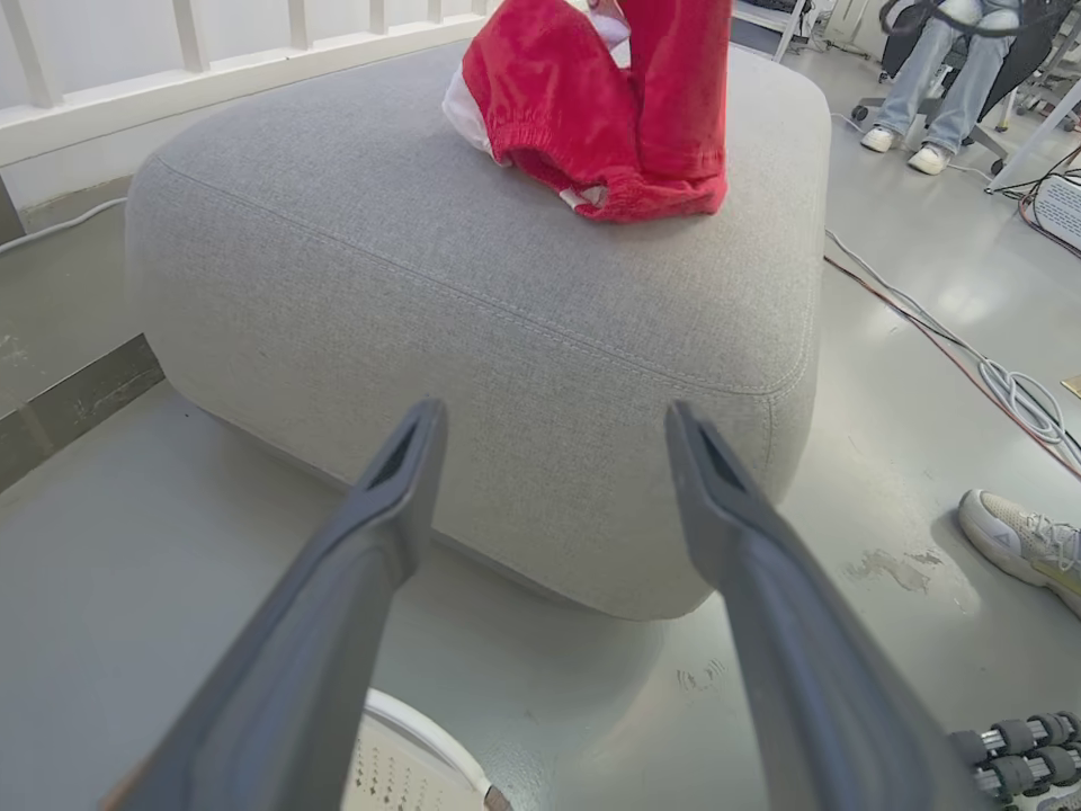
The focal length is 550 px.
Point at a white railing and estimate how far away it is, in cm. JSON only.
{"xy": [38, 133], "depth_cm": 52.9}
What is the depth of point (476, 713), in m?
0.458
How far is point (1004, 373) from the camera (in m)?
1.050
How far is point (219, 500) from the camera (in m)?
0.545
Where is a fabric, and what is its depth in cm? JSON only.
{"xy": [364, 274], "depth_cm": 35.0}
